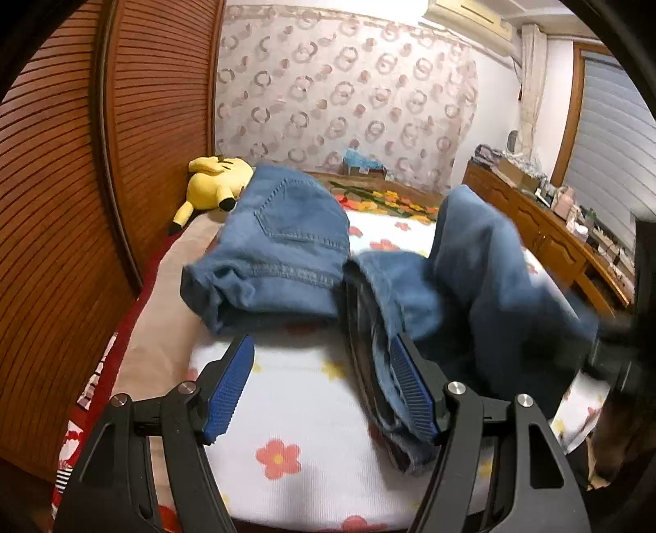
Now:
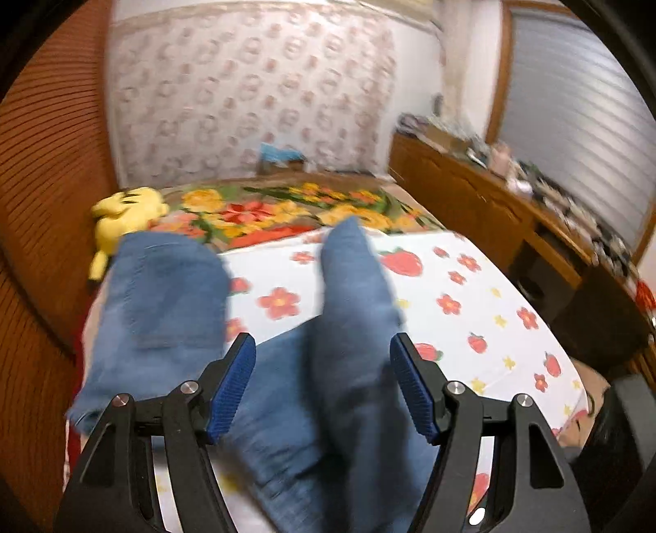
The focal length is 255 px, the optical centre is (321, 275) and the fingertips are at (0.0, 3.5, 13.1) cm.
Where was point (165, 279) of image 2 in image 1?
[298, 203]
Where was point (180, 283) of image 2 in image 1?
[314, 207]
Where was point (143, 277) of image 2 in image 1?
[279, 197]
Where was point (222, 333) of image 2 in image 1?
[349, 248]
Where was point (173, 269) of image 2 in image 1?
[306, 198]
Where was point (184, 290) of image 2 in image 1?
[318, 212]
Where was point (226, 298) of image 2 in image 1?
[347, 232]
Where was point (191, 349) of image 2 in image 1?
[327, 247]
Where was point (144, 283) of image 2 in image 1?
[279, 201]
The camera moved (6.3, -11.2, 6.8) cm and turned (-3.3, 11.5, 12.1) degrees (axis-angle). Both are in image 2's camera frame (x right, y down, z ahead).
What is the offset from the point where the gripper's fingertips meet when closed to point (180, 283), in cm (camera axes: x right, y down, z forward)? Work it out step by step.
In image 1: (314, 207)
Lens distortion: noticeable, but triangulation still works here
Without the rotation = (314, 207) rotated by (3.3, -11.5, -12.1) degrees = (245, 197)
Parallax in y = 197 - 283 = -86 px
Pixels from centre = 197 - 275 = -78 px
Depth = (focal length * move down - pixels from centre * move ahead) / parallax = (255 * (-11.2) - (-78) * 6.8) / (-86) = (-2856 - (-530.4)) / (-86) = -2325.6 / (-86) = 27.0 cm
Right of the camera ~ -16.8 cm
Down from the camera ~ 0.9 cm
From the fingertips = (right, down, depth) - fingertips = (-16.8, 0.9, 27.0) - (0.0, 3.5, 13.1) = (-16.8, -2.6, 13.9) cm
If I closed now, would that point be between the fingertips? no
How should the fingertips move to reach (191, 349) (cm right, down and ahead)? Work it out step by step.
In image 1: (327, 247)
Lens distortion: too large to triangulate
Depth by eye ~ 21.0 cm
Right of the camera ~ -12.2 cm
Down from the camera ~ 6.9 cm
From the fingertips = (right, down, depth) - fingertips = (-12.2, 6.9, 21.0) - (0.0, 3.5, 13.1) = (-12.2, 3.4, 7.9) cm
If I closed now, would that point be between the fingertips? no
